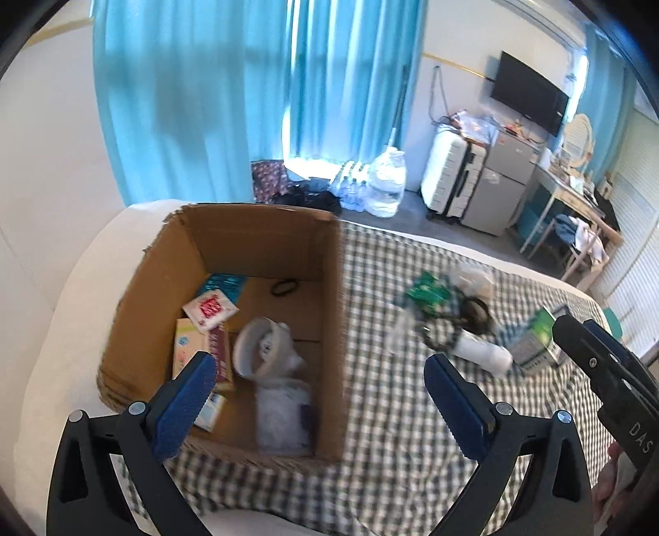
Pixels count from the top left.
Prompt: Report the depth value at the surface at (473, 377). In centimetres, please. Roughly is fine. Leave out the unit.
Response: 33

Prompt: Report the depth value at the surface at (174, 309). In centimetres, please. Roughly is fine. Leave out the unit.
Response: 32

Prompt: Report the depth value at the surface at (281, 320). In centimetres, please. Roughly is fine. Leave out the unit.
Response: 37

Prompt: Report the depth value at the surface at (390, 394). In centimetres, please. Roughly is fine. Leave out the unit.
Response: 32

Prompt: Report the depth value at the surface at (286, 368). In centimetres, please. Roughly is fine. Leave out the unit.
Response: 29

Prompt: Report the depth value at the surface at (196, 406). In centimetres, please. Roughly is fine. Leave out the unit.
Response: 8

